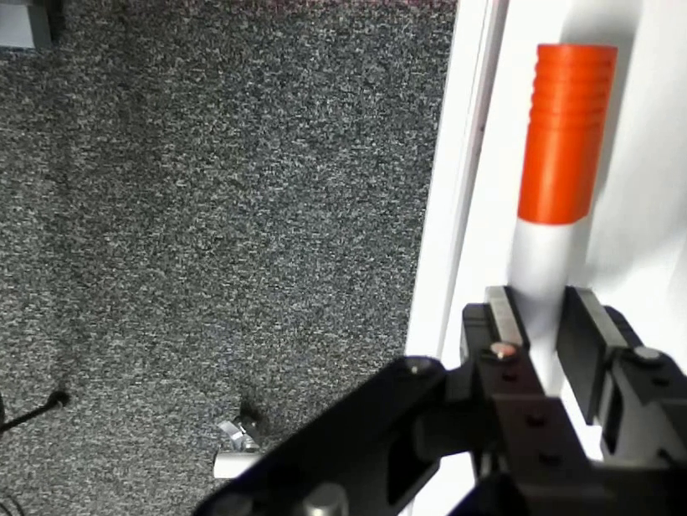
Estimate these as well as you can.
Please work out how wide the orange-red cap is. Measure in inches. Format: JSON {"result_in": 0.8}
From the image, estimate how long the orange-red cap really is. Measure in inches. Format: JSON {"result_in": 1.8}
